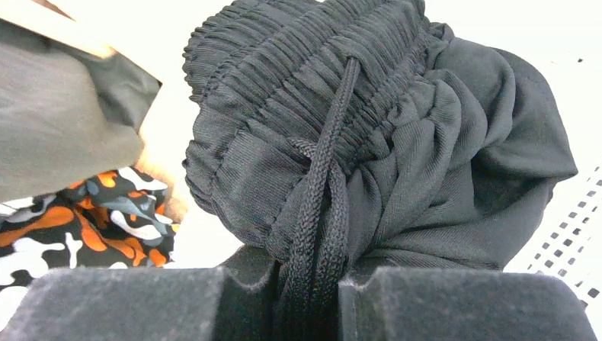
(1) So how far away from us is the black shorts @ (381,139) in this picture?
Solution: About 11.0 centimetres.
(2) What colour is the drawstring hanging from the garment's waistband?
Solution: Black
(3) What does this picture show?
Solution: A gripper's dark jaws are at a bunched black garment with an elastic waistband and drawstring, with grey and patterned fabric lying to the left.
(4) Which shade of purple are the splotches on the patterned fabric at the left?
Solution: They aren't purple; they're orange, black, white and grey.
